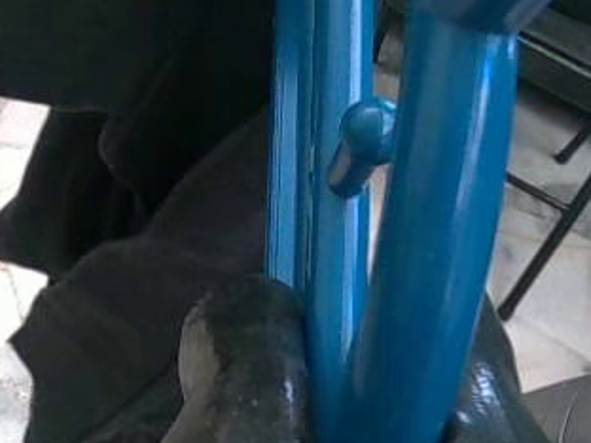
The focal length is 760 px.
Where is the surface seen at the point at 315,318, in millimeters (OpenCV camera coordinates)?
(2, 10, 79)

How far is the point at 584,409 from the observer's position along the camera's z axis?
0.395 m

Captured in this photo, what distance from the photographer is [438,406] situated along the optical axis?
0.061 metres

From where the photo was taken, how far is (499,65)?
0.066 m

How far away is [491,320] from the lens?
0.077 metres

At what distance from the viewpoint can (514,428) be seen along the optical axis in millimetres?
62

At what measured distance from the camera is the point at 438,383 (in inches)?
2.37

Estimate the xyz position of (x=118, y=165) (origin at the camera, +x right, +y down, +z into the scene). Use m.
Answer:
(-0.055, -0.017, 0.233)

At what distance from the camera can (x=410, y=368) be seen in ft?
0.196

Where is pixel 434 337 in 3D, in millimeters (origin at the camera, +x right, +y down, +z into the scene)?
(11, 9, 59)

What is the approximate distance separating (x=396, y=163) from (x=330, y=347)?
0.022 metres

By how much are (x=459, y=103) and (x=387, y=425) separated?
2.7 centimetres

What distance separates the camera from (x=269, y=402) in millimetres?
64

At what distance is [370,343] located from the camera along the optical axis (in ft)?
0.201
